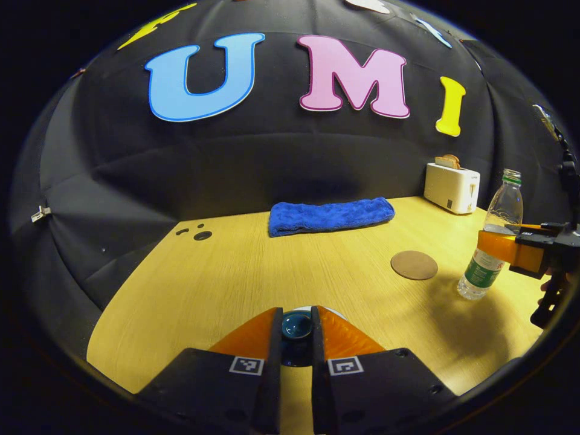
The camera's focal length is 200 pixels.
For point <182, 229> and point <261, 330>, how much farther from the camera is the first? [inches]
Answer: I'd say 17.7 inches.
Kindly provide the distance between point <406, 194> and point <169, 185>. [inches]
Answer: I'd say 31.3 inches.
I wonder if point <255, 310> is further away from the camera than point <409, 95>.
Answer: No
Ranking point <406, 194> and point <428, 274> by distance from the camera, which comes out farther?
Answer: It would be point <406, 194>.
